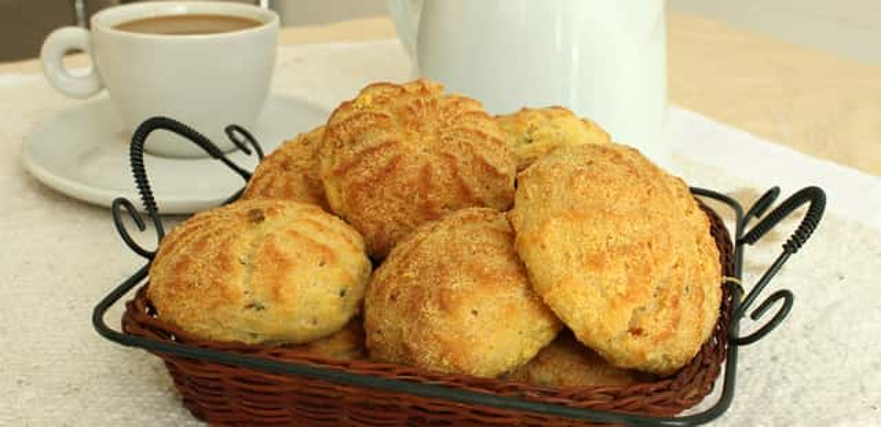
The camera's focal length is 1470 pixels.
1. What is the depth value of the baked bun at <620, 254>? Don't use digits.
Eighteen inches
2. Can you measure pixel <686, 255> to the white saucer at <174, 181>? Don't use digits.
Twelve inches
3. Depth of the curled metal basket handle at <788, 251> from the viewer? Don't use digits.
Twenty inches
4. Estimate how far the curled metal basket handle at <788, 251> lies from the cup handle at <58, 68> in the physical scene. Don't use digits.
Sixteen inches
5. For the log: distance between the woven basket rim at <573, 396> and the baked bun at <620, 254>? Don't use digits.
Two inches
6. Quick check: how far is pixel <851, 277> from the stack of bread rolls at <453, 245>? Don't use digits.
Nine inches
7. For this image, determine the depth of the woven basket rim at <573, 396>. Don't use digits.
Seventeen inches
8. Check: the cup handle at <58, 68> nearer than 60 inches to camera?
Yep
